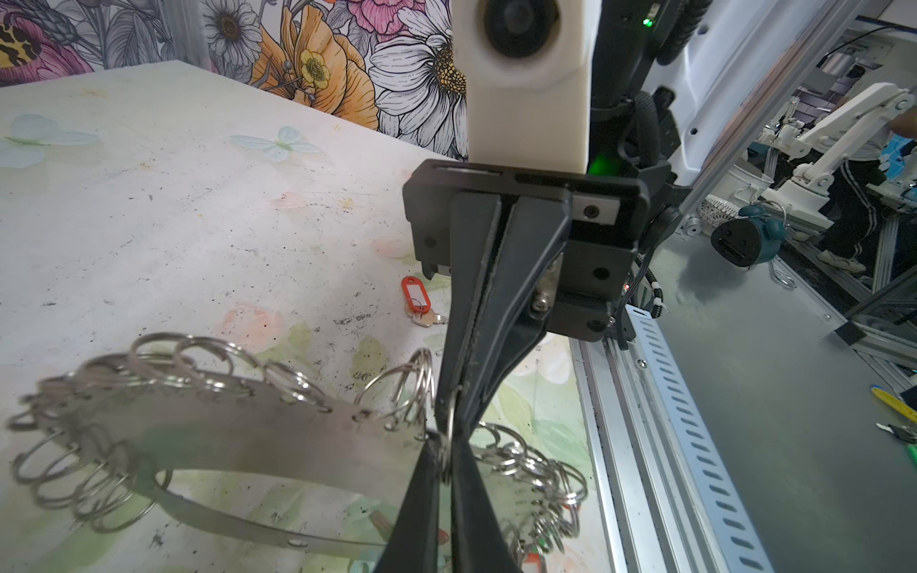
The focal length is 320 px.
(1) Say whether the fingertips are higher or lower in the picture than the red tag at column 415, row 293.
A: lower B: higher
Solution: A
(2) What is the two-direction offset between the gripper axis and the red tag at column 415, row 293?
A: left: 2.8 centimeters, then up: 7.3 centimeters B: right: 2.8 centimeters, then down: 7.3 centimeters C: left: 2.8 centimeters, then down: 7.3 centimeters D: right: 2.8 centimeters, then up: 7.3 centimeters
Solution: C
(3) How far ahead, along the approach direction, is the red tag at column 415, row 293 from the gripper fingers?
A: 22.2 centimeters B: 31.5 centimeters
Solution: A
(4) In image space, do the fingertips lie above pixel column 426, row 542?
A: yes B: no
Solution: A
